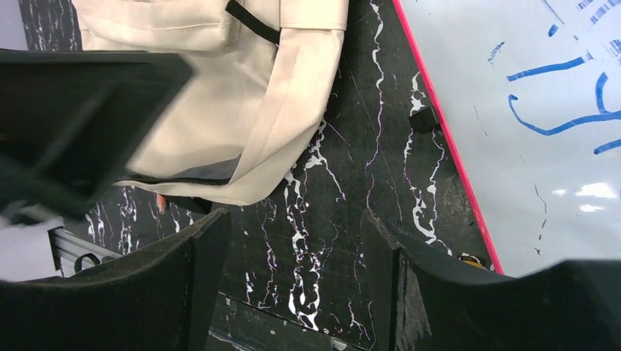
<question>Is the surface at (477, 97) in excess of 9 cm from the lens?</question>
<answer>yes</answer>
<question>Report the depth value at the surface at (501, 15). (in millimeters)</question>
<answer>Depth: 152 mm.</answer>
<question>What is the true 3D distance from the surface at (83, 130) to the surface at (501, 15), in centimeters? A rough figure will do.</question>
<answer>Roughly 20 cm in a straight line.</answer>
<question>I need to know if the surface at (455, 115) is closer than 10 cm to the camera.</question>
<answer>no</answer>
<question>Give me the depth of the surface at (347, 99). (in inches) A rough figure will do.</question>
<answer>About 11 in.</answer>
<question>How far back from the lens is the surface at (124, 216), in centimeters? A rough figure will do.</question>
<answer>The surface at (124, 216) sits about 52 cm away.</answer>
